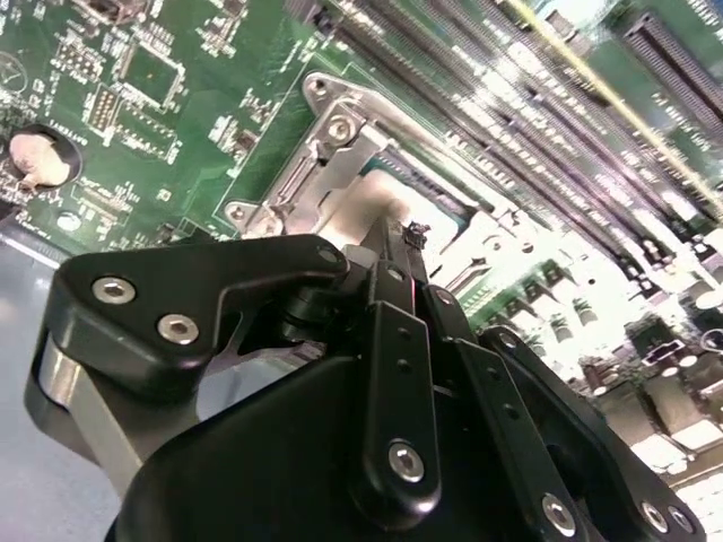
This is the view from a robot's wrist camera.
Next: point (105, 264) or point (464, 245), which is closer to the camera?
Point (105, 264).
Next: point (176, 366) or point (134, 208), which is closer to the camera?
Point (176, 366).
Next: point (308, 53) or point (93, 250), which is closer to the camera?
Point (308, 53).
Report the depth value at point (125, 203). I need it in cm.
Approx. 17.0 cm.
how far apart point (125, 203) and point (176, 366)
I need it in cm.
Approx. 12.7 cm.
